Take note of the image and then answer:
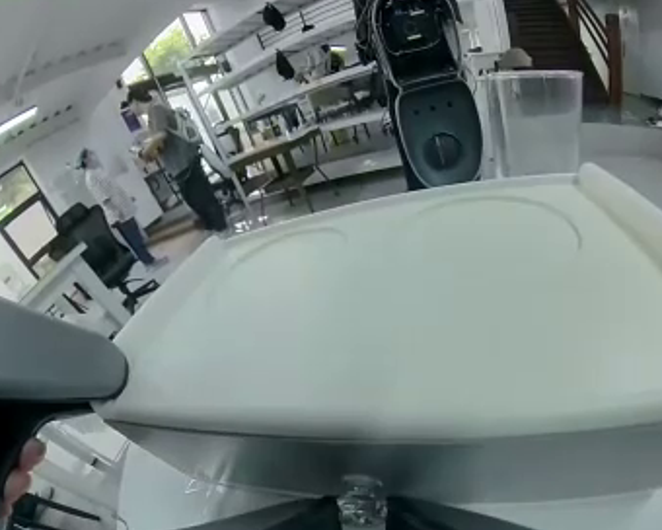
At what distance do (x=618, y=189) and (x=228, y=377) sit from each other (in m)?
0.18

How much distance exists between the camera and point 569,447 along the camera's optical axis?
0.176 ft

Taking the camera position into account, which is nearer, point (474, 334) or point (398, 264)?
point (474, 334)

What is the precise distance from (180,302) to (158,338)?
0.02 meters

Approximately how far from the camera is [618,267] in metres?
0.09

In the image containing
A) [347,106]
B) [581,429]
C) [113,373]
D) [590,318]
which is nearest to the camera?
[581,429]

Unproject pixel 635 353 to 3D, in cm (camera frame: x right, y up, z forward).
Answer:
(8.8, -1.9, 5.6)

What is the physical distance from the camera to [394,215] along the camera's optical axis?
0.15m

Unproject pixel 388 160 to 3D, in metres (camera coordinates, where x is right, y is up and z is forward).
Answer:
(0.532, 1.020, 2.871)

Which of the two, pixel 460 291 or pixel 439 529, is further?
pixel 460 291

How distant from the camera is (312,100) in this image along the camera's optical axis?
3.28 m

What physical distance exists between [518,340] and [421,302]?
0.116 feet

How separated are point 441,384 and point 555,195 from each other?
0.12 metres

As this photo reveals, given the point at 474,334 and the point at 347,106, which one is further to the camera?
the point at 347,106

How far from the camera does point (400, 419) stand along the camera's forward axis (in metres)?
0.07

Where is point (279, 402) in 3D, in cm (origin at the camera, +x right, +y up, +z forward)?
(-1.8, -4.5, 9.0)

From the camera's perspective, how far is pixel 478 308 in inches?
3.59

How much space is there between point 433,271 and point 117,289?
2.95 meters

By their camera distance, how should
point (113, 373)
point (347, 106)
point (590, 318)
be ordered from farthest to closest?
point (347, 106)
point (113, 373)
point (590, 318)

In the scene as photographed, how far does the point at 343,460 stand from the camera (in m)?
0.08

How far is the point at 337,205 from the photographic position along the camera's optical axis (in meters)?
2.60

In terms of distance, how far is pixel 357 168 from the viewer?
2988mm

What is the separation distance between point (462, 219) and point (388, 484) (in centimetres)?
11.8
